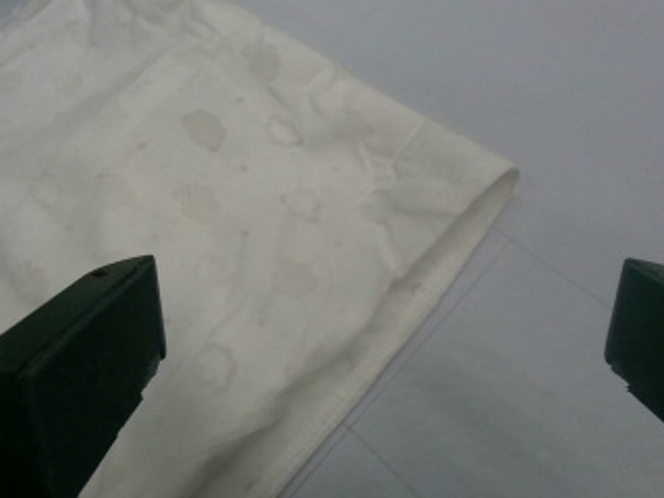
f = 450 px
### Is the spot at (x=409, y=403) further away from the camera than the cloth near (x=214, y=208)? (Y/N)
N.

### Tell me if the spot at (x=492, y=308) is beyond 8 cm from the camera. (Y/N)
Y.

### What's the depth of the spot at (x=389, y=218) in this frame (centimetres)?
About 17.9 cm.

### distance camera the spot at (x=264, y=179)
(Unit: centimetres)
About 19.4 cm.

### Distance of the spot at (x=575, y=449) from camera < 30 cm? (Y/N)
Y.

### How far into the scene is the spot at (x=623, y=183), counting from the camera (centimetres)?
About 17.5 cm.

